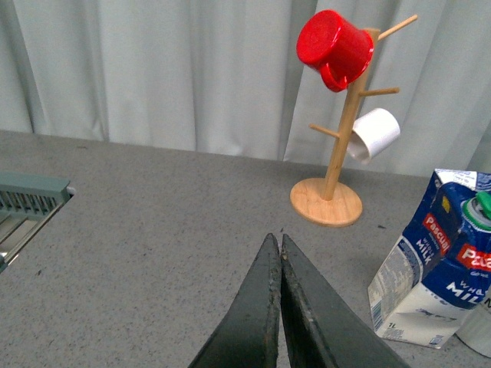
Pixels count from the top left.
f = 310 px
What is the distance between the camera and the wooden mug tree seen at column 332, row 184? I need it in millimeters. Close to 535 mm.
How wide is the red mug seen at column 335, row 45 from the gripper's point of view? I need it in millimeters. Something like 94 mm.
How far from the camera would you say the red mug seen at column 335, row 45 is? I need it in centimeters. It's roughly 34.9 cm from the lens.
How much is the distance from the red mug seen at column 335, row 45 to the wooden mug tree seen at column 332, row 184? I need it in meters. About 0.248 m, straight-line.
